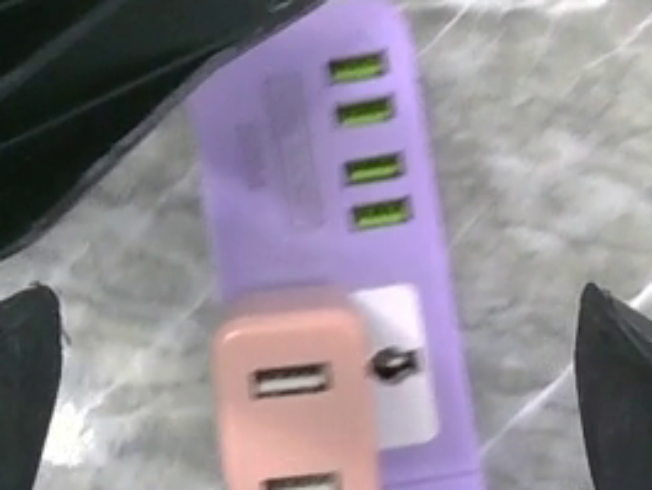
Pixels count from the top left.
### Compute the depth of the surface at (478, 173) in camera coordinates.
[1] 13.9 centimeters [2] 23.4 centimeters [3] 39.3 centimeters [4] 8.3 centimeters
[2]

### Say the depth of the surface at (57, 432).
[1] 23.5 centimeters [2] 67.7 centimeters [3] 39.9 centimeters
[1]

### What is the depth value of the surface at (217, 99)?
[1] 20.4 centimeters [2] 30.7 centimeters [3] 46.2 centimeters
[1]

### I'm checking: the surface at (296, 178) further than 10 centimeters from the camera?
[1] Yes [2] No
[1]

